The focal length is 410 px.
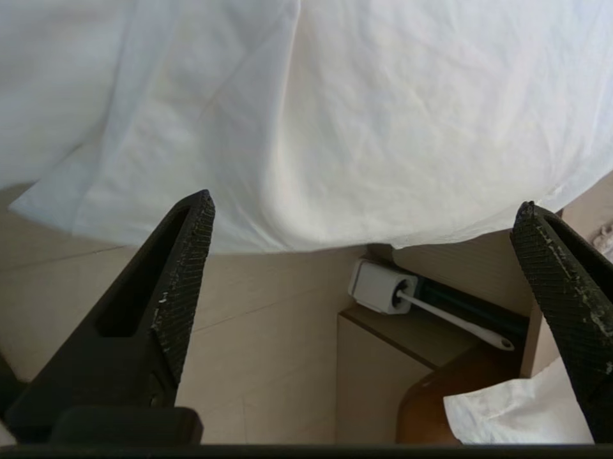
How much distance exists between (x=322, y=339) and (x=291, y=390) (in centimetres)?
15.5

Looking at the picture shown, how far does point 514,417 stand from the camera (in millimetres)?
605

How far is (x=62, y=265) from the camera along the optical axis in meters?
0.68

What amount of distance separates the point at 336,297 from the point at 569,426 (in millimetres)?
594

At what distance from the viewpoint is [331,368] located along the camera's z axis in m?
1.16

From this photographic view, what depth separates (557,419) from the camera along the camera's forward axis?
614 millimetres

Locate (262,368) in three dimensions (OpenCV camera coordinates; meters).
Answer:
(-0.106, 0.336, 1.001)

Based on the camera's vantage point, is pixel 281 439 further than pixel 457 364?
Yes

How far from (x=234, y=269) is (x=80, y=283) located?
0.28 meters

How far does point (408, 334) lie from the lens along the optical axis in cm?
100.5

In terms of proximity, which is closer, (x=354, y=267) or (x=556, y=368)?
(x=556, y=368)

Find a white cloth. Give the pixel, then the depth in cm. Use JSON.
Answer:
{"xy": [517, 407], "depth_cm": 62.2}

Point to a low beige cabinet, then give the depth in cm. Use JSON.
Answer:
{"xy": [375, 370], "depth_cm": 104.4}

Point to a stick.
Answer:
(463,324)

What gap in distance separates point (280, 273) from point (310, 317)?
0.17 m

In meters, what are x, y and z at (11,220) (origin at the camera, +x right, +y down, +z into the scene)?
(-0.431, -0.013, 0.629)

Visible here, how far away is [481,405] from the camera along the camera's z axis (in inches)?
24.42

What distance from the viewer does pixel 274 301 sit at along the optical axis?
0.96 m

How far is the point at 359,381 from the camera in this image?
110.3cm

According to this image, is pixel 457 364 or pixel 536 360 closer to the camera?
pixel 536 360
